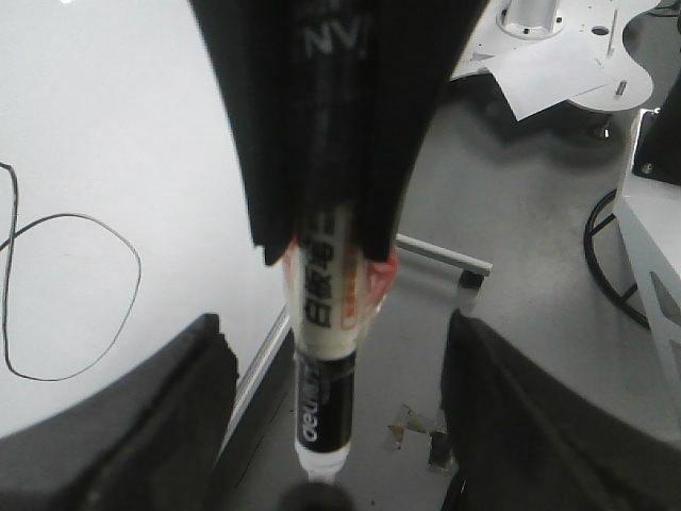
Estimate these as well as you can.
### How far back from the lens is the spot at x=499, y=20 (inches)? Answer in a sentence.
From the lens, the spot at x=499, y=20 is about 74.8 inches away.

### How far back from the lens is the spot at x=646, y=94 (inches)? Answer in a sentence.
From the lens, the spot at x=646, y=94 is about 62.7 inches away.

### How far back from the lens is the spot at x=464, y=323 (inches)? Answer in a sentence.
From the lens, the spot at x=464, y=323 is about 4.4 inches away.

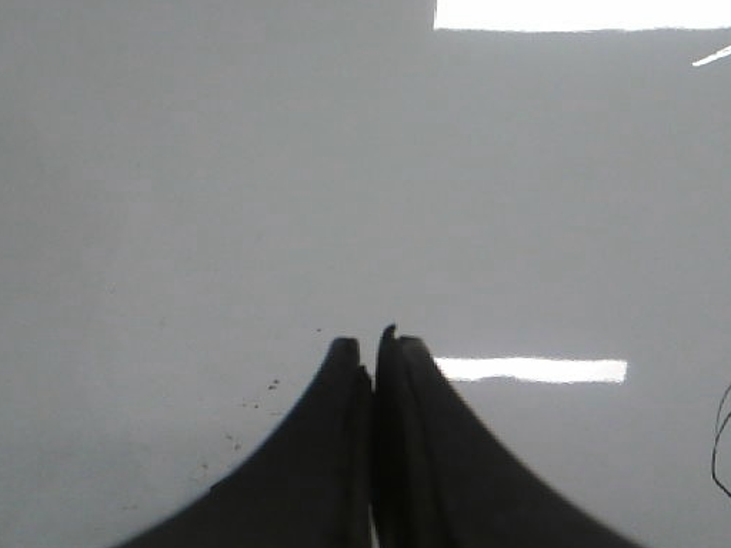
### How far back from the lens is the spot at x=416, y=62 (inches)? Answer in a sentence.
From the lens, the spot at x=416, y=62 is about 18.1 inches away.

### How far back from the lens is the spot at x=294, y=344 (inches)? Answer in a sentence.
From the lens, the spot at x=294, y=344 is about 17.1 inches away.

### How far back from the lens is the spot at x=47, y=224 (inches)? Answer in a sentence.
From the lens, the spot at x=47, y=224 is about 17.4 inches away.

